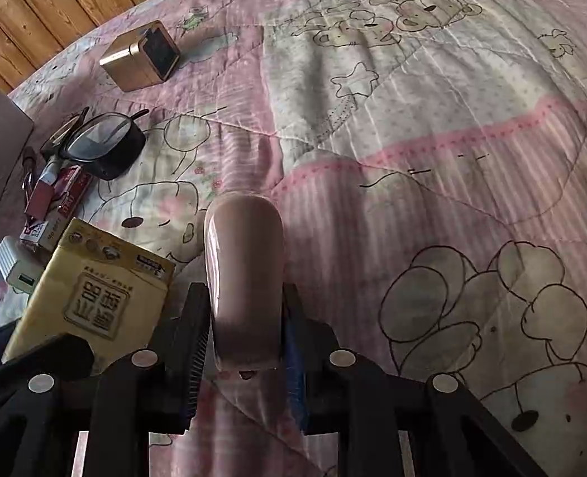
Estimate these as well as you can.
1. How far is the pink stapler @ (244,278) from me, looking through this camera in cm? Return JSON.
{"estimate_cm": 9.8}
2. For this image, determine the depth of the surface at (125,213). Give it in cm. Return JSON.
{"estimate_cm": 19.1}
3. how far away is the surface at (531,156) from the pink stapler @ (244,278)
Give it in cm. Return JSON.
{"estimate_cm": 14.3}
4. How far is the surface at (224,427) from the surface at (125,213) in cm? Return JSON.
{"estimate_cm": 13.9}
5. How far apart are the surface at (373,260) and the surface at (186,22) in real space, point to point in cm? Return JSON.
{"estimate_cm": 34.0}
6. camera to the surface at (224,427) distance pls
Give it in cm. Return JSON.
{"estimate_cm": 11.9}
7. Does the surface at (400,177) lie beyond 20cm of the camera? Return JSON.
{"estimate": false}
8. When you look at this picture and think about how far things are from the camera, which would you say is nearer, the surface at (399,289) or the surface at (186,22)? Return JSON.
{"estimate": "surface at (399,289)"}
